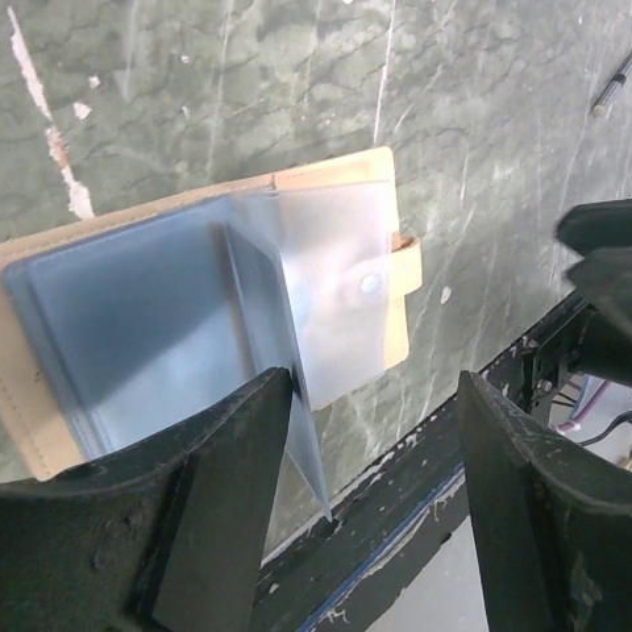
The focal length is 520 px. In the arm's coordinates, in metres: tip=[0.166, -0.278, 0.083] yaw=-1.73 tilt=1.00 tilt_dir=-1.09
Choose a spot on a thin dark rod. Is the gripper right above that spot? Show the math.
Thin dark rod: pixel (626, 73)
Spot straight below the gripper: (262, 334)
Gap right in the image ≈ 0.372 m
Gap up in the image ≈ 0.116 m
Image right, in the arm's axes = (cos(yaw), sin(yaw)) = (cos(-1.73), sin(-1.73)) = (-0.159, -0.987)
Image up, in the arm's axes = (-sin(yaw), cos(yaw)) = (0.987, -0.159)
Move = gap right × image right + gap up × image up = 0.372 × (-0.159, -0.987) + 0.116 × (0.987, -0.159) = (0.055, -0.386) m
New position = tip + move = (0.166, -0.278) + (0.055, -0.386) = (0.221, -0.664) m
Length of the move = √(0.055² + (-0.386)²) = 0.390 m
Lined up (within 0.02 m)? 0.390 ≥ 0.02, so no
